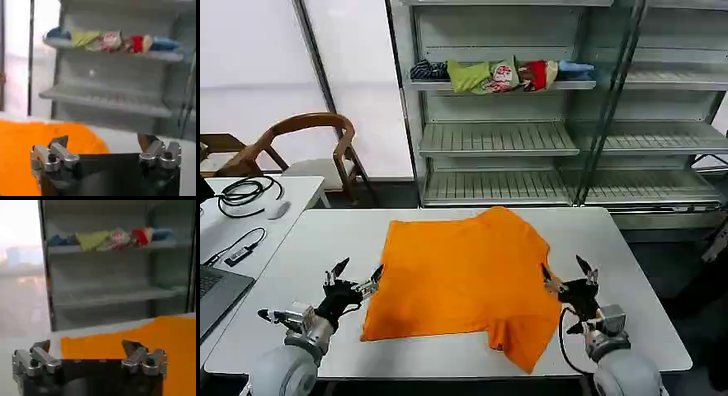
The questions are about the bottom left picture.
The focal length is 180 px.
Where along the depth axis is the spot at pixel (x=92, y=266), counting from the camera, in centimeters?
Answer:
150.7 centimeters
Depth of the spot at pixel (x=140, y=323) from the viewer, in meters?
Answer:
0.641 meters
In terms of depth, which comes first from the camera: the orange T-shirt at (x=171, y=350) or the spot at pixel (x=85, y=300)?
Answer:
The orange T-shirt at (x=171, y=350)
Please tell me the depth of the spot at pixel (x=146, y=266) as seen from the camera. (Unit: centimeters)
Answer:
165.5 centimeters
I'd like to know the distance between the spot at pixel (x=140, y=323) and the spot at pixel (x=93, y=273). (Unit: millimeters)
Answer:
950 millimeters
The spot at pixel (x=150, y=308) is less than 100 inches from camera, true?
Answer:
Yep
